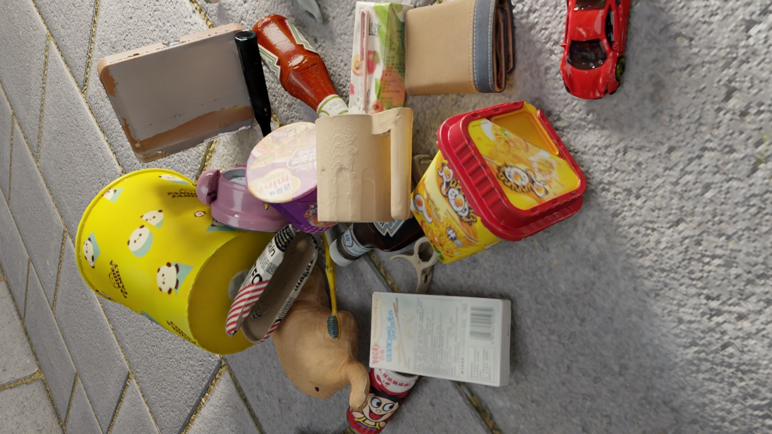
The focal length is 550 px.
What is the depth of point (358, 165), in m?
0.509
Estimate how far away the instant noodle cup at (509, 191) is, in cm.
49.3
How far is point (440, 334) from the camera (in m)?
0.572
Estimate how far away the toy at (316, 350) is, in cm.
72.4
